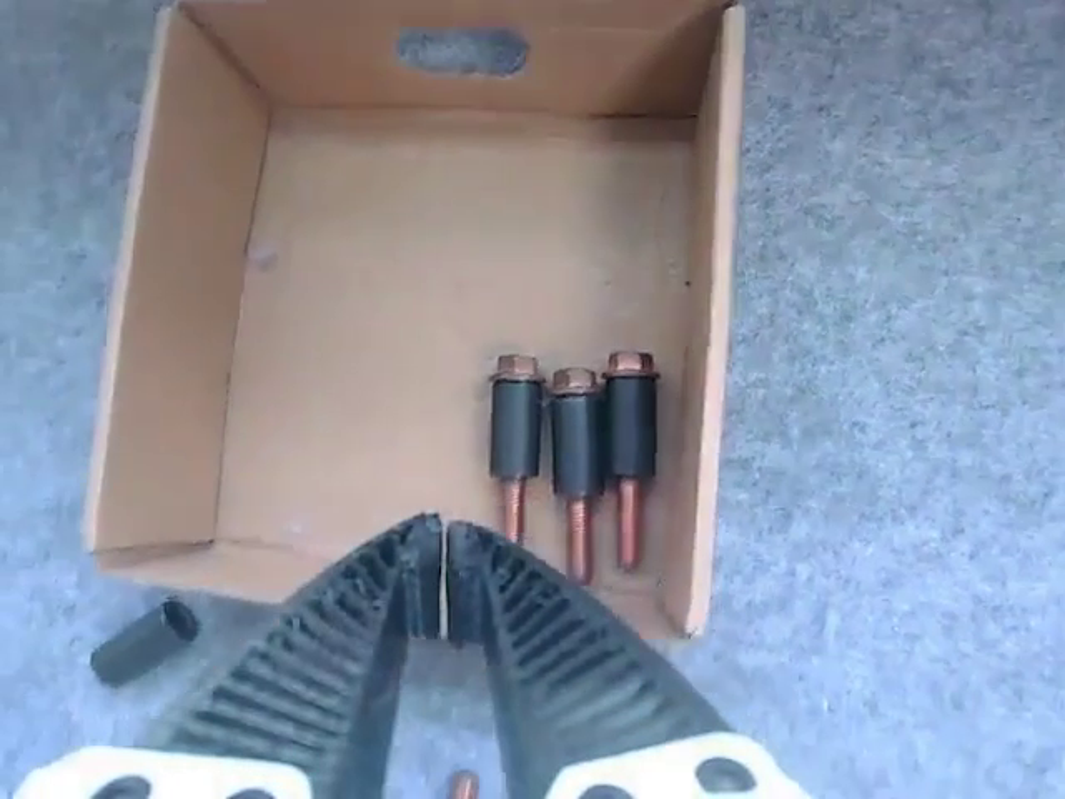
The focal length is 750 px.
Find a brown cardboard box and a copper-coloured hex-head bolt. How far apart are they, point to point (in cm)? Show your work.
Brown cardboard box: at (356, 225), depth: about 30.6 cm
Copper-coloured hex-head bolt: at (629, 375), depth: about 26.2 cm
Gap in the image plane: about 12.3 cm
Depth gap = 30.6 - 26.2 = 4.4 cm
Straight-line distance = sqrt(gap in the image plane^2 + depth gap^2) = sqrt(12.3^2 + 4.4^2) = 13.1 cm
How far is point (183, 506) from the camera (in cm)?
27.1
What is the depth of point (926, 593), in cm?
26.2
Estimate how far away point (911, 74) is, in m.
0.283
